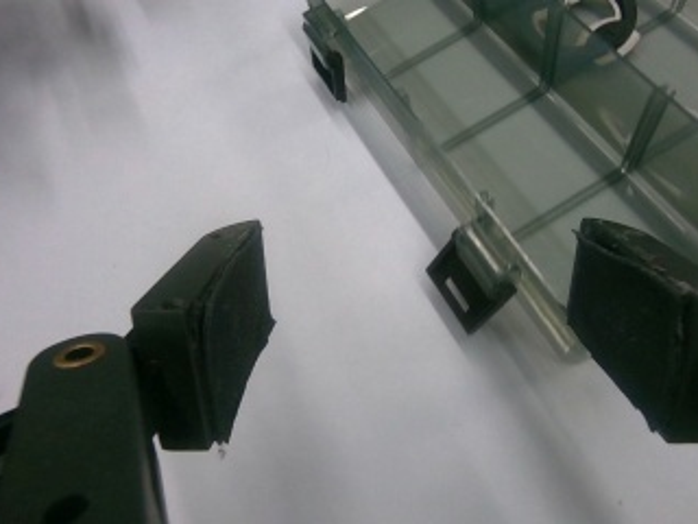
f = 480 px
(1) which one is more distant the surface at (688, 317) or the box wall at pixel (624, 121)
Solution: The box wall at pixel (624, 121).
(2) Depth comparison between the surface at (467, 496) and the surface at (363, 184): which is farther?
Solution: The surface at (363, 184).
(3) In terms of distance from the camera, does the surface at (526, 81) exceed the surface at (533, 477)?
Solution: Yes.
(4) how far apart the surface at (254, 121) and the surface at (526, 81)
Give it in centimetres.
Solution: Approx. 12.2 cm.
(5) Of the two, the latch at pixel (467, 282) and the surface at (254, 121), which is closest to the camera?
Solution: The latch at pixel (467, 282).
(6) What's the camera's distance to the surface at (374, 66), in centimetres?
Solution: Approx. 16.2 cm.
